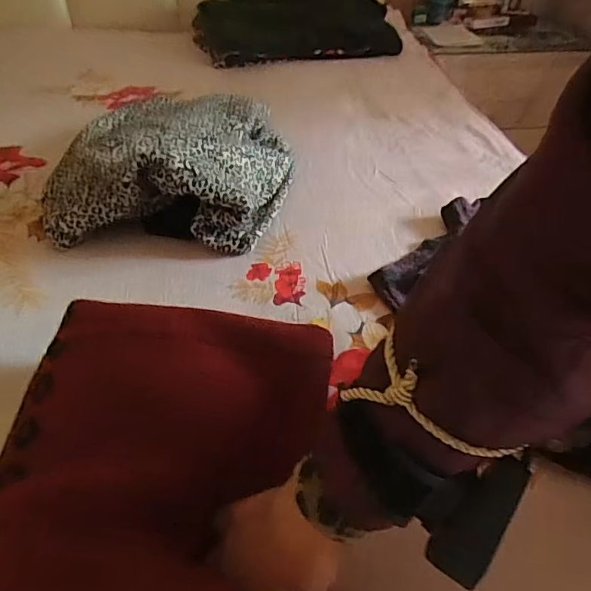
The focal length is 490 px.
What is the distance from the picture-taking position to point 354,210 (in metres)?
0.654

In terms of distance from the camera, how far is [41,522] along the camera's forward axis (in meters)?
0.296

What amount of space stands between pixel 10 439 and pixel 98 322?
0.102m

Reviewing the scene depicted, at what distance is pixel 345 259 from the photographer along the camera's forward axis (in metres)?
0.569

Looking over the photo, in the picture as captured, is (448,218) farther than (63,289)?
Yes

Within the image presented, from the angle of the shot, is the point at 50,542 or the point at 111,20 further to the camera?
the point at 111,20

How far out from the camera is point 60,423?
34.0 centimetres

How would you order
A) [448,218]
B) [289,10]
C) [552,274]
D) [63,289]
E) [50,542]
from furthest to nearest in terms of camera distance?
[289,10] > [448,218] > [63,289] > [50,542] > [552,274]

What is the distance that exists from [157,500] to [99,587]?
56 mm

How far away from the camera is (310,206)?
2.136 feet

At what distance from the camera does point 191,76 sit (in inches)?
41.89

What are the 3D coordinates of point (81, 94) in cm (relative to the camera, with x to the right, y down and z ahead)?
(-43.3, -40.5, 98.1)

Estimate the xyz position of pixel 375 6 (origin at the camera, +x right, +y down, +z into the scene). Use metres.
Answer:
(0.200, -0.727, 1.223)

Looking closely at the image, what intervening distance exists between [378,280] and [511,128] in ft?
3.595

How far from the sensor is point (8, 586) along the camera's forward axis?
0.886ft

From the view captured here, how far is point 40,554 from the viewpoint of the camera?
0.283 m

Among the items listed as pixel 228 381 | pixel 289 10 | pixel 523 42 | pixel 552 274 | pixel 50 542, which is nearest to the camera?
pixel 552 274

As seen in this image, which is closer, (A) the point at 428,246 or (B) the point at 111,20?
(A) the point at 428,246

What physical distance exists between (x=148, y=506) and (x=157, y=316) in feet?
0.458

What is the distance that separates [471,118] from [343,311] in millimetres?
612

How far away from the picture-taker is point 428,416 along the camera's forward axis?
225 millimetres

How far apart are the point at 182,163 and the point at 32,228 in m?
0.239

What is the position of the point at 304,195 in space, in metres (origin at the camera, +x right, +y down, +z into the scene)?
(0.012, -0.138, 0.673)
